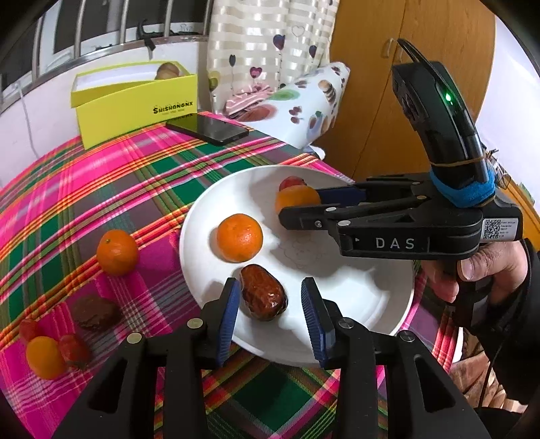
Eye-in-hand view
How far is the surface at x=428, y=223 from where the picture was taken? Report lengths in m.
0.076 meters.
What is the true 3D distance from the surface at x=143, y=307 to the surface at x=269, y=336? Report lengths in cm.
Just about 9.1 centimeters.
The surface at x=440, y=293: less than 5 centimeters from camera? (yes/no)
No
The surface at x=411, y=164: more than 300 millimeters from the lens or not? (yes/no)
Yes
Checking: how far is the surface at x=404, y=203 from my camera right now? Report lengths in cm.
The depth is 10.6 centimeters.
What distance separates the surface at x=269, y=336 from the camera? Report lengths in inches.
Approximately 4.5 inches.
